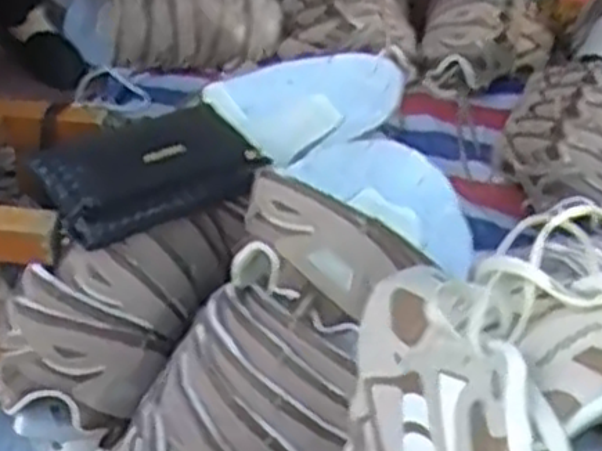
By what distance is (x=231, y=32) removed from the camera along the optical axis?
1521 millimetres

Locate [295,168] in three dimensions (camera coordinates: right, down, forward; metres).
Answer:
(-0.005, -0.056, 0.895)

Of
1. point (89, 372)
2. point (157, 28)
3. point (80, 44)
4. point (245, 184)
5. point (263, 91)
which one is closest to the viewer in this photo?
point (89, 372)

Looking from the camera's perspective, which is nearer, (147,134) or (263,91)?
(147,134)

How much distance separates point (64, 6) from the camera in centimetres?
165.6

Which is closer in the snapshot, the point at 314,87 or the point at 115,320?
the point at 115,320

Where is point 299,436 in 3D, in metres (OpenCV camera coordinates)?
(-0.001, 0.168, 0.737)

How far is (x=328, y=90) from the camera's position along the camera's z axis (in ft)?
3.367

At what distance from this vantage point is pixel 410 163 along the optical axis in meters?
0.953

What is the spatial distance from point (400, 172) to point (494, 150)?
0.474 meters

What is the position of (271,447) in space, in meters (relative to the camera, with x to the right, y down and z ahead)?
(-0.023, 0.177, 0.740)

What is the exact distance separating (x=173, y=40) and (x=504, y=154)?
1.826 feet

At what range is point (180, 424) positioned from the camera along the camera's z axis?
0.755m

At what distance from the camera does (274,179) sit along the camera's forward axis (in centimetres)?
81.6

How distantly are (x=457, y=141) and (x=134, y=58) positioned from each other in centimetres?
53.2

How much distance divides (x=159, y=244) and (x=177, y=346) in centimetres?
9.4

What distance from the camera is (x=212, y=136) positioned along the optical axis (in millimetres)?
852

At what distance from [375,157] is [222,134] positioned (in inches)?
6.77

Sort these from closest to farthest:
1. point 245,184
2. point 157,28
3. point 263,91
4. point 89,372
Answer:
point 89,372 → point 245,184 → point 263,91 → point 157,28

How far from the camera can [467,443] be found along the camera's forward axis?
15.88 inches

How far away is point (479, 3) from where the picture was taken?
1468mm

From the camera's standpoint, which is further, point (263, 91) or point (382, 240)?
point (263, 91)

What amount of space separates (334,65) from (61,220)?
38.0 centimetres
